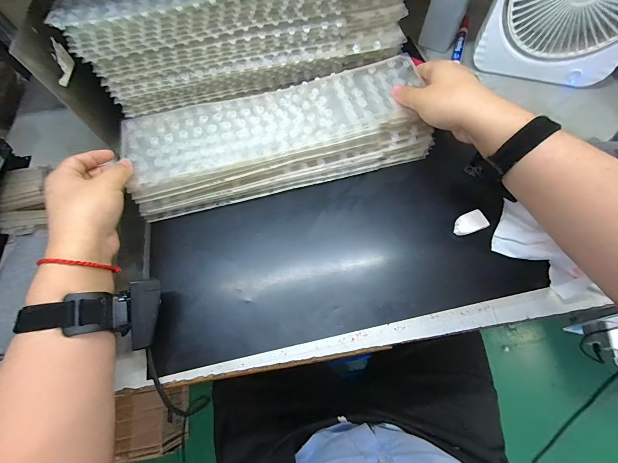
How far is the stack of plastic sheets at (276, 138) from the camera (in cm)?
39.1
